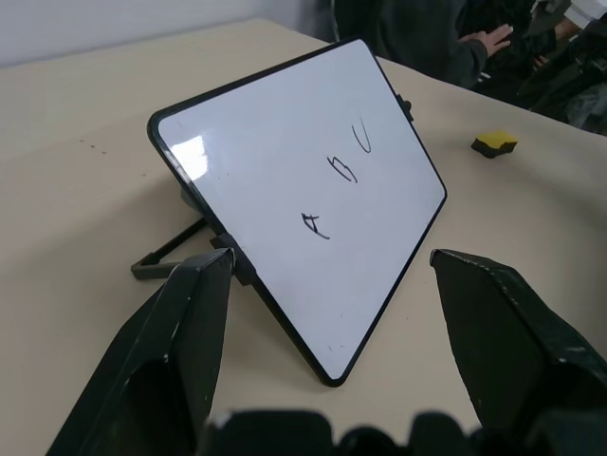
Depth to the spot at (365,128), please.
(A) 227 mm
(B) 322 mm
(C) 455 mm
(D) 160 mm
(B) 322 mm
Tell me whether the spot at (424,196) is closer to the camera than the spot at (389,304).
(A) No
(B) Yes
(A) No
What distance separates the spot at (214,305) from the camera?
(A) 85 mm
(B) 55 mm
(A) 85 mm
distance from the spot at (214,305) to the spot at (389,304)?
(A) 224 mm
(B) 322 mm
(A) 224 mm
Which of the two, the spot at (361,263) or the spot at (356,95), is further from the camera?
(A) the spot at (361,263)
(B) the spot at (356,95)
(B) the spot at (356,95)
